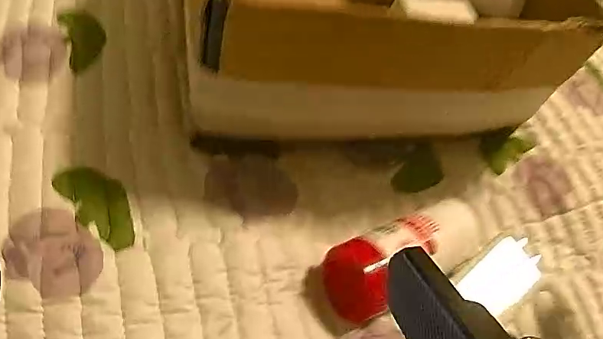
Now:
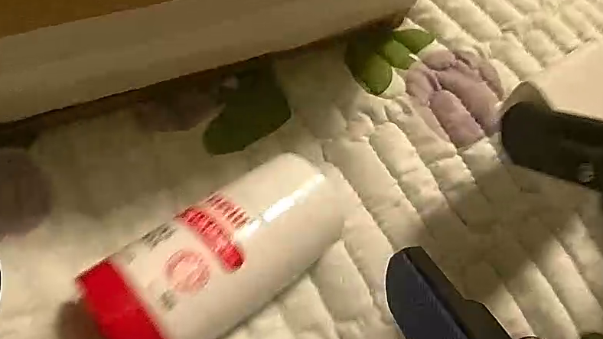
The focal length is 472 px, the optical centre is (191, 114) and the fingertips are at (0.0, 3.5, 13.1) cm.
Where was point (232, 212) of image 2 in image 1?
[430, 223]
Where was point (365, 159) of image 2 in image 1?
[484, 215]
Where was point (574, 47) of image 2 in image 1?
out of view
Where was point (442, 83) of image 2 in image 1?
[536, 175]
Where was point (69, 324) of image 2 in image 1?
[310, 281]
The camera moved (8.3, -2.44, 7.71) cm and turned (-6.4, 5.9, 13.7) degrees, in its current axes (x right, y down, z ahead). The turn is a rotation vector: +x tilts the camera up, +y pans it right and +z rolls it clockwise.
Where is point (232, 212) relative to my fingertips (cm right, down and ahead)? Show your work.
In image 1: (430, 223)
Lens distortion: too large to triangulate
Estimated depth ≈ 12.9 cm
Right of the camera = (x − centre x) × depth ÷ focal length = (232 − 191) × 12.9 ÷ 472 = 1.1 cm
Down from the camera = (y − centre y) × depth ÷ focal length = (212 − 114) × 12.9 ÷ 472 = 2.7 cm
Offset = (right, down, depth) − fingertips = (1.1, 2.7, 12.9) − (0.0, 3.5, 13.1) = (1.1, -0.8, -0.2) cm
Would closing now pinch that exact spot? yes
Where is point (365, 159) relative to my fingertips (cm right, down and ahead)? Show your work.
In image 1: (484, 215)
Lens distortion: large, but it has little effect on this depth
Corrected for the turn = (484, 215) rotated by (6.4, -5.9, -13.7) degrees = (427, 96)
Shift in y = 96 − 159 = -63 px
Pixels from centre = 96 − 114 = -18 px
Depth = (focal length × move down − pixels from centre × move ahead) ÷ shift = (472 × (-2.44) − (-18) × 7.71) ÷ (-63) = (-1151.68 − (-138.78)) ÷ (-63) = -1012.9 ÷ (-63) = 16.1 cm
Right of the camera ≈ 6.2 cm
Down from the camera ≈ 1.6 cm
Offset = (right, down, depth) − fingertips = (6.2, 1.6, 16.1) − (0.0, 3.5, 13.1) = (6.2, -1.9, 3.0) cm
Would closing now pinch that exact spot? no
